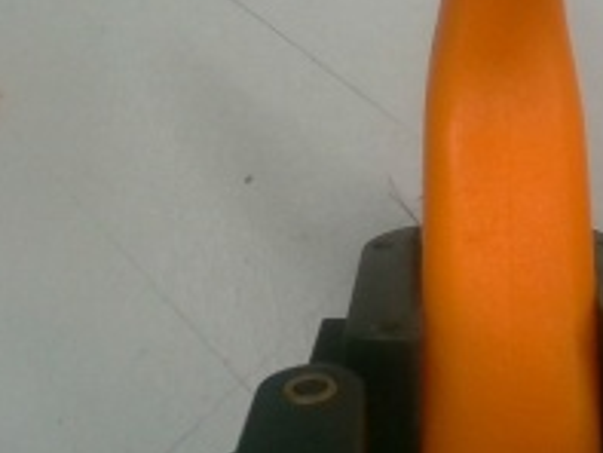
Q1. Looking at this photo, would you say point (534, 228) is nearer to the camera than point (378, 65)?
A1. Yes.

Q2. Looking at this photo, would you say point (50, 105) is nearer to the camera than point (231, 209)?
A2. No.

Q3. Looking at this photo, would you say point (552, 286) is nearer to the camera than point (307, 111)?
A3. Yes.

